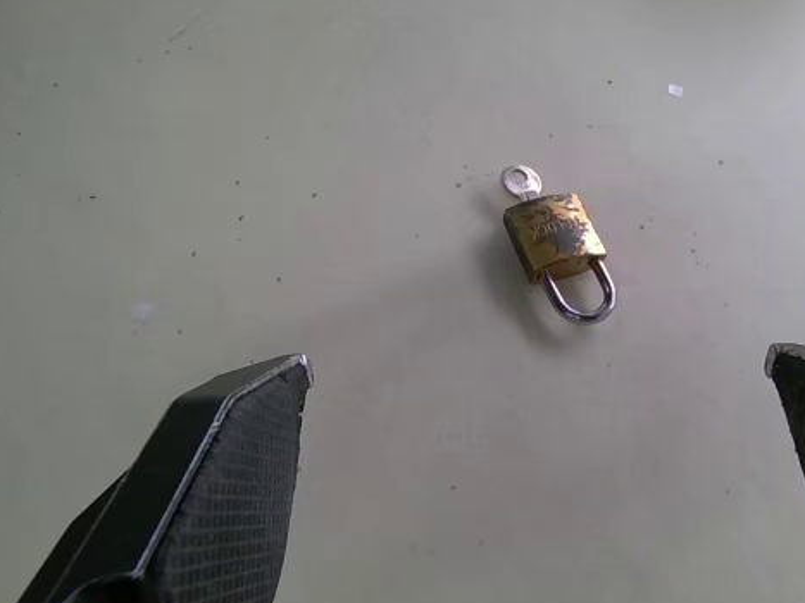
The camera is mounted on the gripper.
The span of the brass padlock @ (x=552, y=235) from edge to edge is 2cm.
